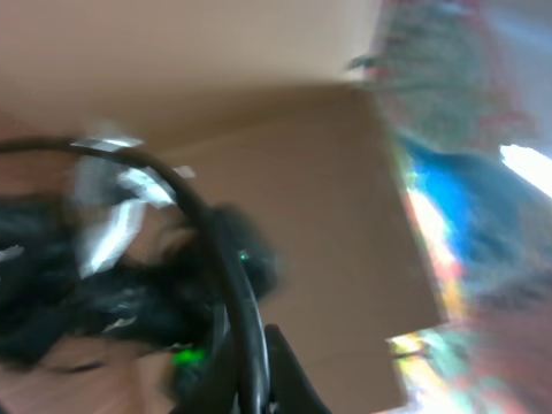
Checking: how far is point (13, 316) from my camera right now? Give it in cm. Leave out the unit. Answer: 19.0
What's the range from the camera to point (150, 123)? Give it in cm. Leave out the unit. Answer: 87.7
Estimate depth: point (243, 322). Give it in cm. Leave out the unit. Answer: 8.2
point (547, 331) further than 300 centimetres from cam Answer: No.
